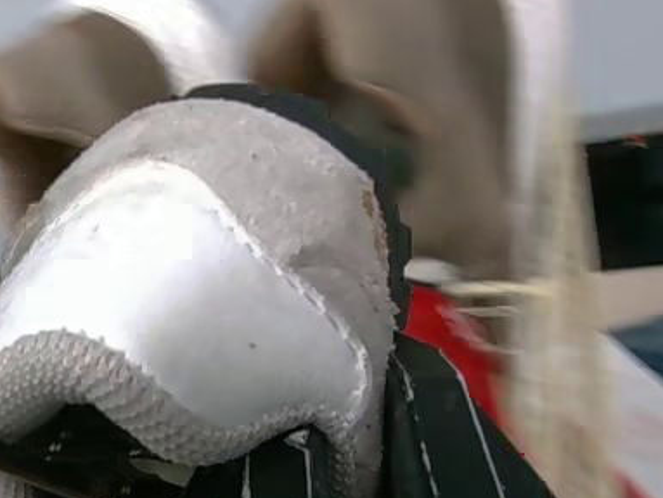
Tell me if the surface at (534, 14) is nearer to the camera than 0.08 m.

no

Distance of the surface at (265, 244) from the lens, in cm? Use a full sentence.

Relative to the camera, the surface at (265, 244) sits at a depth of 6.2 cm.

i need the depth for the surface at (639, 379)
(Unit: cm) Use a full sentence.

The estimated depth of the surface at (639, 379) from the camera is 41.9 cm.

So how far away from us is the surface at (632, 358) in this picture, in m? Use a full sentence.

The distance from the camera to the surface at (632, 358) is 0.443 m.

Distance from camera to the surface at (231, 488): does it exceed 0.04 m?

yes

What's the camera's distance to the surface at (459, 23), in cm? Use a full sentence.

The distance between the lens and the surface at (459, 23) is 19.2 cm.

